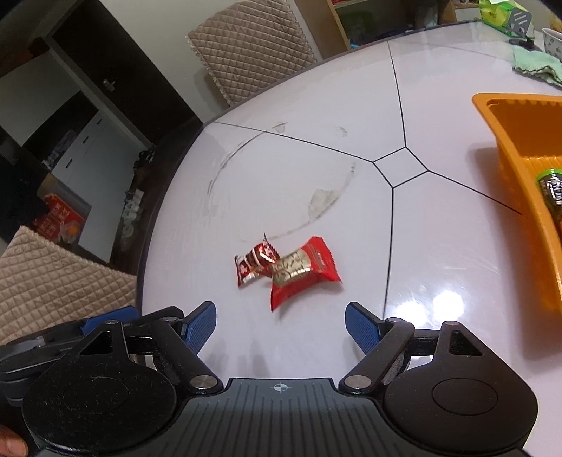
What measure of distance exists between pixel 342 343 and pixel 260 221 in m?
0.163

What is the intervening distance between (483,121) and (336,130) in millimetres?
199

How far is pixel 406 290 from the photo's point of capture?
18.9 centimetres

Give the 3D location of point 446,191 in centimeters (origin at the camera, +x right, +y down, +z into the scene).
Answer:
(15.8, -4.9, 21.1)

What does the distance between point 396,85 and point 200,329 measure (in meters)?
0.408

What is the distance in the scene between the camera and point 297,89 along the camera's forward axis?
430 millimetres

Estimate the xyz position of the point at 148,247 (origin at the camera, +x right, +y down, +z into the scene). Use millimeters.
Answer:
(-210, 8, 382)

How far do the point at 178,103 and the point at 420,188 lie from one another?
9.397 feet

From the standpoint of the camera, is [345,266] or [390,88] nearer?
[345,266]

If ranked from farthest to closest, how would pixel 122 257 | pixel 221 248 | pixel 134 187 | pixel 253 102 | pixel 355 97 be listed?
pixel 134 187, pixel 122 257, pixel 253 102, pixel 355 97, pixel 221 248

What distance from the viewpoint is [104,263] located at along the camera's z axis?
5.583 feet

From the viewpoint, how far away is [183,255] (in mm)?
330

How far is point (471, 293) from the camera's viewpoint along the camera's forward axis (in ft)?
0.527

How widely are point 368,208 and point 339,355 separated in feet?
0.448

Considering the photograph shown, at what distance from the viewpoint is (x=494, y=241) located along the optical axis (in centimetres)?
16.7

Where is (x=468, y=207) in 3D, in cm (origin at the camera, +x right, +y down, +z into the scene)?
(17.1, -3.2, 19.3)

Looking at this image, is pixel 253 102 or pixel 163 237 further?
pixel 253 102

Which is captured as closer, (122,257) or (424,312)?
(424,312)

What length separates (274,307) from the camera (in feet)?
0.704

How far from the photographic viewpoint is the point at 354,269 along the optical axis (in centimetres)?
21.8

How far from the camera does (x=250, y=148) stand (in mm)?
386

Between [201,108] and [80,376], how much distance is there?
56.96 inches

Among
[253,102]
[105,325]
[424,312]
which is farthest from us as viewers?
[253,102]
